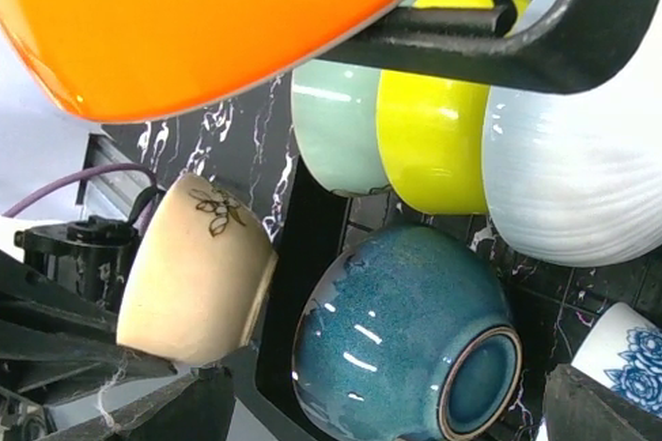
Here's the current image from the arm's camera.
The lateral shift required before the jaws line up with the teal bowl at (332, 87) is 2.9 cm to the left.
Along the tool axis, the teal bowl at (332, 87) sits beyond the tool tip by 17.4 cm.
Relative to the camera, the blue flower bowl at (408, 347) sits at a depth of 25.3 cm.
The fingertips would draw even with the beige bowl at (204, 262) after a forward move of 13.3 cm.
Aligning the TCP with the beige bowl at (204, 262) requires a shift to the left.
